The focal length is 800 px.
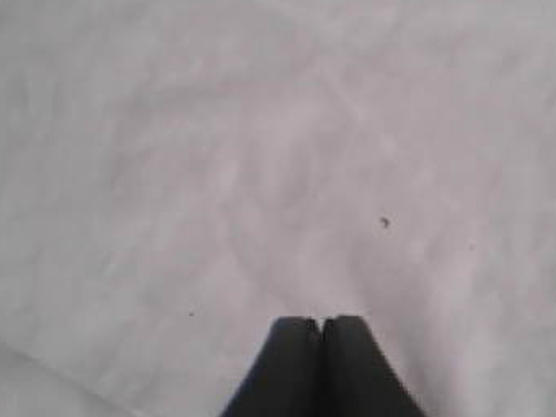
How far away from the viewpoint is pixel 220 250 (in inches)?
9.31

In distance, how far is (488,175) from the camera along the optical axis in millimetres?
232

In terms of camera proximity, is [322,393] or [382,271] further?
[382,271]

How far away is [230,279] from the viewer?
236 mm

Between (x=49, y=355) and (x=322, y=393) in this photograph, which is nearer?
(x=322, y=393)

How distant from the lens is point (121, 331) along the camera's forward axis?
0.24 meters

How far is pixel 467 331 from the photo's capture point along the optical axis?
0.23 m

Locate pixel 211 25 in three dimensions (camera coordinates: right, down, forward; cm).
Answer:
(-2.0, -5.5, 23.9)

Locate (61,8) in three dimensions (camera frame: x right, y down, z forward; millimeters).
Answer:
(-65, -60, 242)

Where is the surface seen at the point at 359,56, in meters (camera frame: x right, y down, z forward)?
(0.024, -0.045, 0.236)

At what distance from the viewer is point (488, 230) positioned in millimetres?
232

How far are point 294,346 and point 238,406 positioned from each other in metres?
0.02

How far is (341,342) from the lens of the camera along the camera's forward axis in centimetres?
10.7

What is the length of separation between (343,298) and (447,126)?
5.9cm

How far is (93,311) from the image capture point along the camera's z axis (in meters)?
0.24

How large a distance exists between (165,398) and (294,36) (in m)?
0.11

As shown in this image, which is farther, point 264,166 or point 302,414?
point 264,166

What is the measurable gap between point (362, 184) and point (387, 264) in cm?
2.4

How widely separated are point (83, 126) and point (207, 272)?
0.187ft

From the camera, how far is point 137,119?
0.785 feet

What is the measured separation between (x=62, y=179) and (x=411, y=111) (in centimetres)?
10.5
